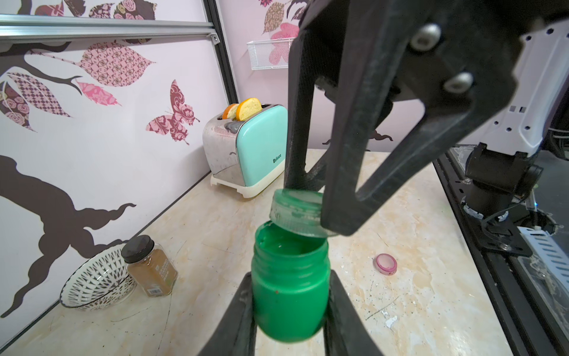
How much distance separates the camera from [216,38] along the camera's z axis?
734mm

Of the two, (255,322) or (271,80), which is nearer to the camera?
(255,322)

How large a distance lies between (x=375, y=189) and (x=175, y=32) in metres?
0.731

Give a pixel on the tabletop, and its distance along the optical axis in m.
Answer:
(200,234), 0.473 m

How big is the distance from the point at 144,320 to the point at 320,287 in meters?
0.406

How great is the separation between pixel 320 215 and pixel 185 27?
76.3 centimetres

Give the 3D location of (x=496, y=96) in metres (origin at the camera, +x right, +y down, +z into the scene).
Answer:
(0.070, -0.023, 0.067)

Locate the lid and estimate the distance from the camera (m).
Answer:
(297,212), 0.079 m

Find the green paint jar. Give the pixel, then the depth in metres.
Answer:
[289, 296], 0.069 metres

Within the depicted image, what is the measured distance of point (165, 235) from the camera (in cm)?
48.6

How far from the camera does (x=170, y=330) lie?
0.312 metres

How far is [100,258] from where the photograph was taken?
384 millimetres

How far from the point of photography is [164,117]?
0.596 m

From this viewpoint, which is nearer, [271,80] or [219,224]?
[219,224]

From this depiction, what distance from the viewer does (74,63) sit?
1.343 feet

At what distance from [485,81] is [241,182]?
514 mm

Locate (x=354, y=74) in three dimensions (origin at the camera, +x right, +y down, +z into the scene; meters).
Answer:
(0.021, -0.028, 0.061)

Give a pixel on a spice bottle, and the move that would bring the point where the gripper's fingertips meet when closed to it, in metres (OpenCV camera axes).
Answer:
(150, 266), offset (-0.223, 0.097, 0.229)

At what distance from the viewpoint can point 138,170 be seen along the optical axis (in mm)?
538

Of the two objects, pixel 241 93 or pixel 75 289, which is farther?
pixel 241 93

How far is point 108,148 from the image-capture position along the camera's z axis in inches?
18.63
